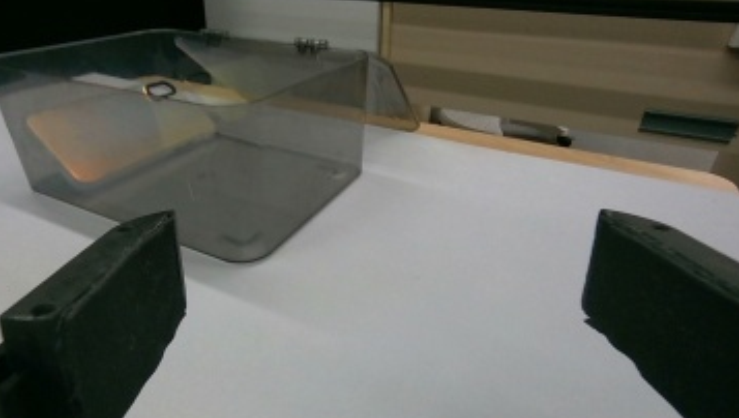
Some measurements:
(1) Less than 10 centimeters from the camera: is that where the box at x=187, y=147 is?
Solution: No.
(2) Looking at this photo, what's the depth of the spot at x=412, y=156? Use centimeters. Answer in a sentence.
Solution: The spot at x=412, y=156 appears at a camera distance of 41.4 centimeters.
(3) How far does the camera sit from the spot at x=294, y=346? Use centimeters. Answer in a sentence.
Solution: Along the camera's viewing axis, the spot at x=294, y=346 is 21.2 centimeters out.
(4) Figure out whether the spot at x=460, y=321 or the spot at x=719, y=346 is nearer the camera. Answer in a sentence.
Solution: The spot at x=719, y=346 and the spot at x=460, y=321 differ in depth, and the closer of them is the spot at x=719, y=346.
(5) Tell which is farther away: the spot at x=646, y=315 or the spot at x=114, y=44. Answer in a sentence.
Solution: Comparing the spot at x=646, y=315 with the spot at x=114, y=44, the object at greater depth is the spot at x=114, y=44.
